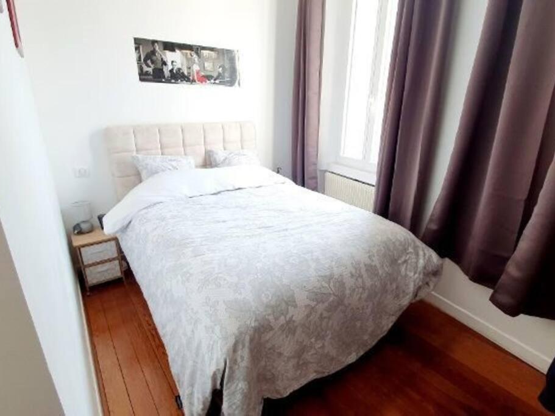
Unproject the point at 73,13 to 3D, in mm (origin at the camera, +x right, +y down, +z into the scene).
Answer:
(-1492, -1423, 2193)

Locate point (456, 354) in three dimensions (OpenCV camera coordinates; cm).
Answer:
(108, 89, 177)

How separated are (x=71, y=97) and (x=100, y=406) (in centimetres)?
213

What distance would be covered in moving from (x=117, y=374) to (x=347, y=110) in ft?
9.41

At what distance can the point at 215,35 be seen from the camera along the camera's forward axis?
9.01 ft

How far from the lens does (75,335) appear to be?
1.20 meters

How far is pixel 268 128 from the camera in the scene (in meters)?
3.33

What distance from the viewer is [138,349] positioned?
5.92 feet

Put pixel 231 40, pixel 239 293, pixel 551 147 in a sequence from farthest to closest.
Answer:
pixel 231 40 > pixel 551 147 > pixel 239 293

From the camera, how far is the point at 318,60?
2.93 m

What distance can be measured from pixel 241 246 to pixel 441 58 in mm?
1720

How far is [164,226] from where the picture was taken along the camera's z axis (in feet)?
5.84

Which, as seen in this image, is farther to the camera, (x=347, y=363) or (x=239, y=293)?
(x=347, y=363)

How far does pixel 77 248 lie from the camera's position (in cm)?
217

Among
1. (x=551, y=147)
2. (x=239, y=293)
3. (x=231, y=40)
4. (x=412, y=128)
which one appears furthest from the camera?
(x=231, y=40)

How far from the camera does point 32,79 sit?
214cm

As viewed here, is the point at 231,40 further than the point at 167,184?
Yes

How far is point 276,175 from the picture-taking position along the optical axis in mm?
2758

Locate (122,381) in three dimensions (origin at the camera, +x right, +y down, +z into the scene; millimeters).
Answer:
(-829, 927, 1597)

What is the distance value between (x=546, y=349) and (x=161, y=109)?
3.23 metres

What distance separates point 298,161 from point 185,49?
1.51 meters

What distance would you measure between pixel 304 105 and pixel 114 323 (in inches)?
99.5

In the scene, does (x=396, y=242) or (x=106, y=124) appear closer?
(x=396, y=242)
